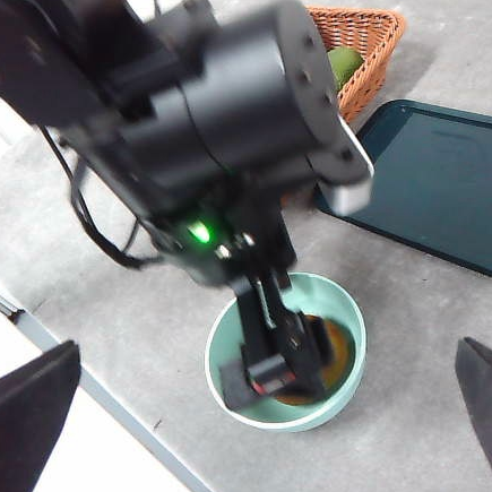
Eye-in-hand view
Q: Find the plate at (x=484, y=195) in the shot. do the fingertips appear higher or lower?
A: lower
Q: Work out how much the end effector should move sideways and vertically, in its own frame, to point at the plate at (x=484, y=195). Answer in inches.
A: right by 7.4in; down by 2.3in
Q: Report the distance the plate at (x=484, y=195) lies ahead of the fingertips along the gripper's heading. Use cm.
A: about 32.3cm
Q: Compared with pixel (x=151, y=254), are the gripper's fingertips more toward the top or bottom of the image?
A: bottom
